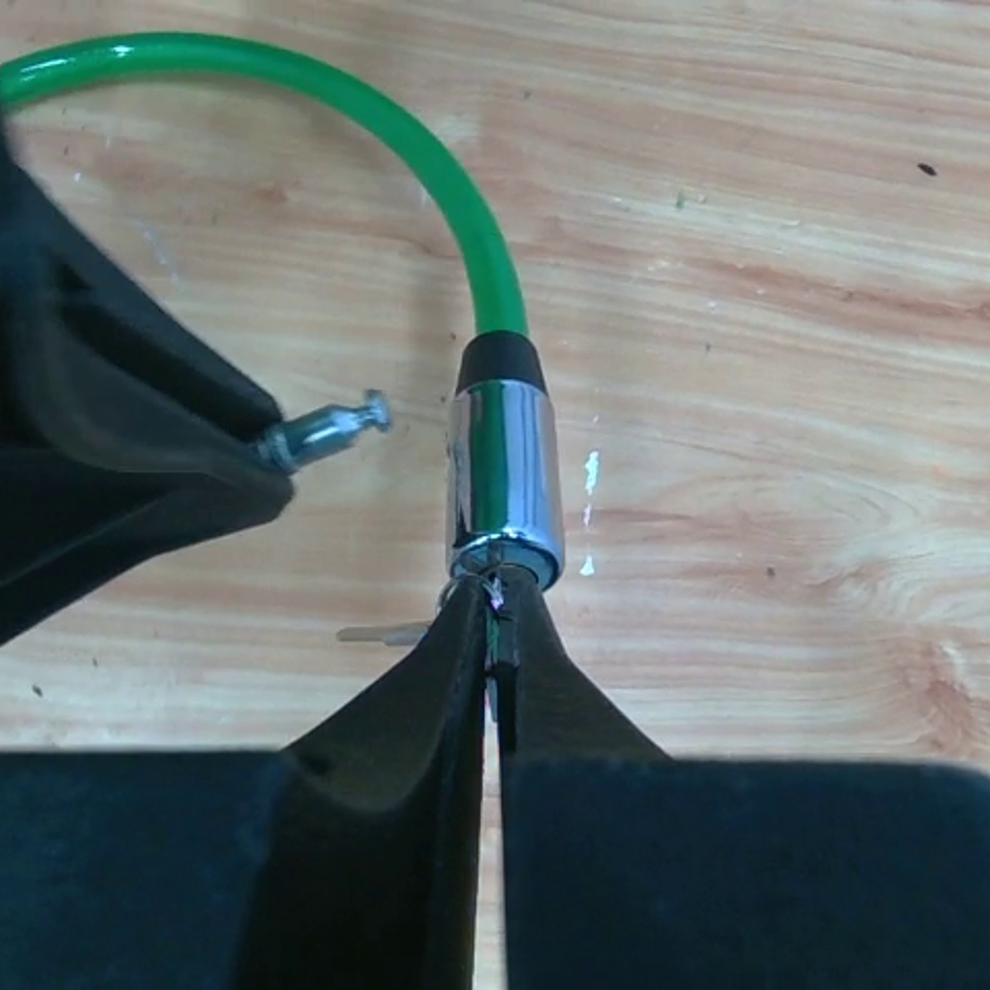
A straight line from the metal end pin at <318, 434> to the small metal cylinder at <506, 516> would be 1.8 in long.
For the small metal cylinder at <506, 516>, the width is 0.8 in.
